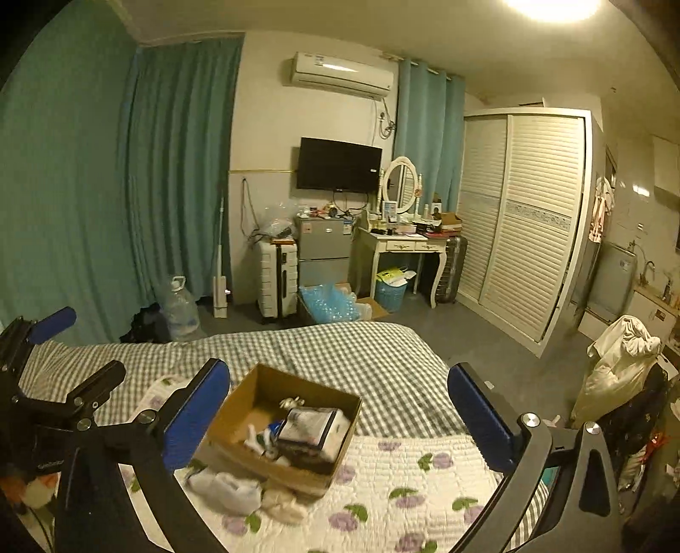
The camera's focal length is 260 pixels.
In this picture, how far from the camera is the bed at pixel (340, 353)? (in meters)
0.692 m
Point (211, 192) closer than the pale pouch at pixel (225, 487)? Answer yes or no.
no
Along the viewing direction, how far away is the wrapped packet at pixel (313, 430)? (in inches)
14.9 in
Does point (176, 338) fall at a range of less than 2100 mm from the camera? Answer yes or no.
yes
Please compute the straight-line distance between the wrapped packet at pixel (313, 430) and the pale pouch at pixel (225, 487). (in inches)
7.0 in
